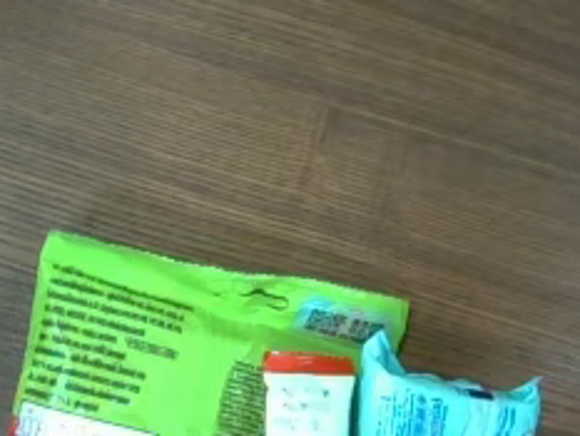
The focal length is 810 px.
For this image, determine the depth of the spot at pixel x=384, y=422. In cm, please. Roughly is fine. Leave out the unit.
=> 29
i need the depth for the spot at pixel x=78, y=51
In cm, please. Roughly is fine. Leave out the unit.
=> 31
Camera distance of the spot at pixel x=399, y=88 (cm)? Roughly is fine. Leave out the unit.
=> 34
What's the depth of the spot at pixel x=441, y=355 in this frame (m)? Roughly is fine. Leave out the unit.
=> 0.33
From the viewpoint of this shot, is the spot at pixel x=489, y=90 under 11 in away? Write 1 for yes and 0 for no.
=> 0
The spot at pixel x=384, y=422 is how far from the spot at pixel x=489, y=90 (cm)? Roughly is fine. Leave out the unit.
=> 15
